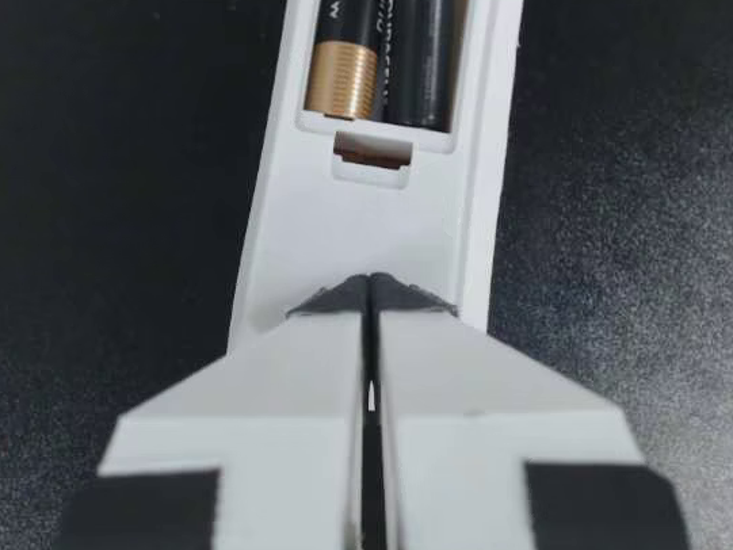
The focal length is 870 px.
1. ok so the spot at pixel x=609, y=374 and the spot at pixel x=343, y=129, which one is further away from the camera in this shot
spot at pixel x=609, y=374
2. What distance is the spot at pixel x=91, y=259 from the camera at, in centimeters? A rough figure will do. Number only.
20
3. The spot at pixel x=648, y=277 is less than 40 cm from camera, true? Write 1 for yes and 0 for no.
1
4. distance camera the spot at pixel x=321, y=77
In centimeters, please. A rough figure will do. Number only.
17
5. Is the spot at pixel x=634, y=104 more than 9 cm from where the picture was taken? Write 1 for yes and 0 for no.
1
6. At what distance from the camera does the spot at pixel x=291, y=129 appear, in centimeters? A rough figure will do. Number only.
17
